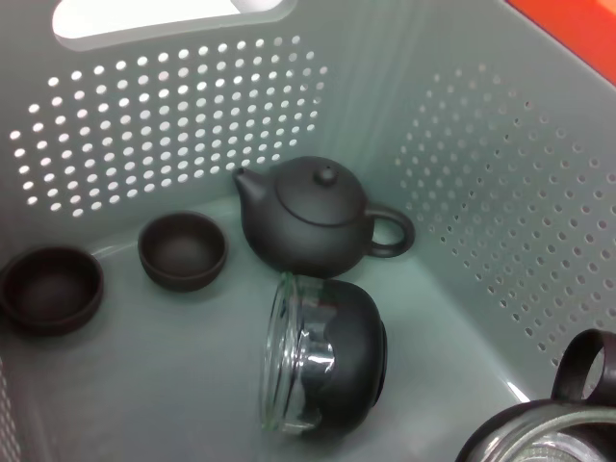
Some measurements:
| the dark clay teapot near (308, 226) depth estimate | 13.1 inches. |
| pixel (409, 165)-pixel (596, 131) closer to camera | Pixel (596, 131). |
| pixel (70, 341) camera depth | 11.9 inches. |
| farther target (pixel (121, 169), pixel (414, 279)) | Pixel (414, 279). |
